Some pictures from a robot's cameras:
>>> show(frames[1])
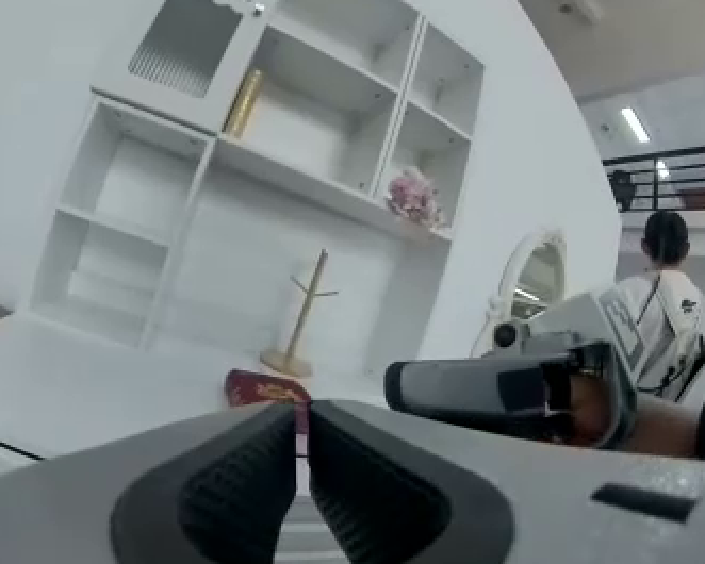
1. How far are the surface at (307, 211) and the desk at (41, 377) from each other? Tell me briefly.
Estimated: 799 mm.
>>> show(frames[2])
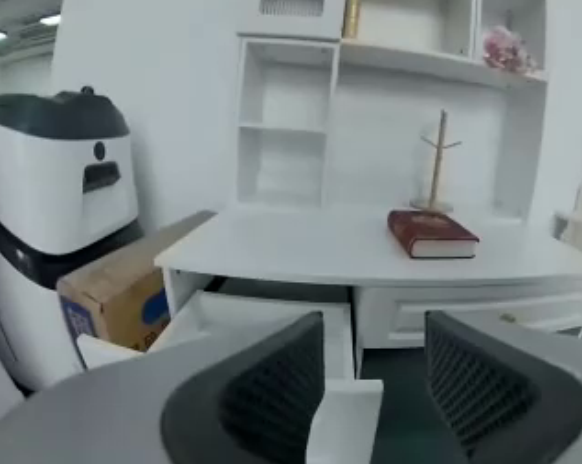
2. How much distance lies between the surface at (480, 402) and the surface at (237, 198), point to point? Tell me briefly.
Looks like 822 mm.
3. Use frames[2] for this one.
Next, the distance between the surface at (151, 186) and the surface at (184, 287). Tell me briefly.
Approximately 715 mm.
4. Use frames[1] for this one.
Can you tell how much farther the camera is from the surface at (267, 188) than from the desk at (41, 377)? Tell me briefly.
By about 558 mm.
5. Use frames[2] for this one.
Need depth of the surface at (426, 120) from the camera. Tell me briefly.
Roughly 880 mm.
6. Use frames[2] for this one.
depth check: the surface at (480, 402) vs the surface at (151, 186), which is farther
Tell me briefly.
Farther: the surface at (151, 186)
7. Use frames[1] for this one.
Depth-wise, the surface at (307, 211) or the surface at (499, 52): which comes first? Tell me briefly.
That's the surface at (307, 211).
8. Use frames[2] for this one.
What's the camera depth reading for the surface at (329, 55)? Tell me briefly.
The depth is 730 mm.
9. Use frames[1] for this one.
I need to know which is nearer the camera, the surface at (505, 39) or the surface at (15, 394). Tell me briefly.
It looks like the surface at (15, 394) is nearer.
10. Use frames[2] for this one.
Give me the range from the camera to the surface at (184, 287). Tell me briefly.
About 606 mm.
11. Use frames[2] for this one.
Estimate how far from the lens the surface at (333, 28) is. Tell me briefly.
Roughly 616 mm from the viewpoint.
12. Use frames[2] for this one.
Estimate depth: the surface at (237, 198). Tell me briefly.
849 mm.
